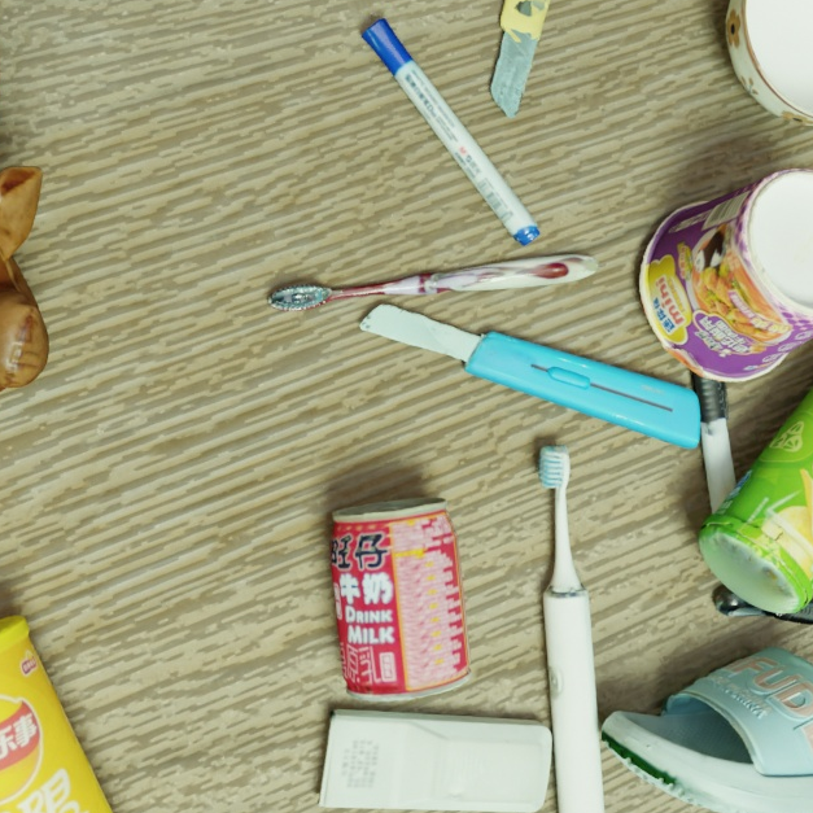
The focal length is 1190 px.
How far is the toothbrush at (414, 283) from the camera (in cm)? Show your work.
Edges: (268, 302), (597, 265)
Real size across the view ≈ 18.2 cm
Size in the image = √((597 − 268)² + (302 − 265)²) = 331 px
Depth = focal length × real size ÷ size in the image = 1190 × 18.2 ÷ 331 = 65.4 cm
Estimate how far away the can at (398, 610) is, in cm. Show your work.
Edges: (388, 501), (407, 698)
Real size across the view ≈ 10.2 cm
Size in the image = √((407 − 388)² + (698 − 501)²) = 198 px
Depth = focal length × real size ÷ size in the image = 1190 × 10.2 ÷ 198 = 61.3 cm
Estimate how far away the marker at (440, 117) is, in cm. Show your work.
Edges: (371, 25), (532, 241)
Real size across the view ≈ 15.0 cm
Size in the image = √((532 − 371)² + (241 − 25)²) = 269 px
Depth = focal length × real size ÷ size in the image = 1190 × 15.0 ÷ 269 = 66.4 cm
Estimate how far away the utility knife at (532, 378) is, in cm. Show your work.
Edges: (369, 312), (701, 423)
Real size across the view ≈ 19.7 cm
Size in the image = √((701 − 369)² + (423 − 312)²) = 350 px
Depth = focal length × real size ÷ size in the image = 1190 × 19.7 ÷ 350 = 67.0 cm
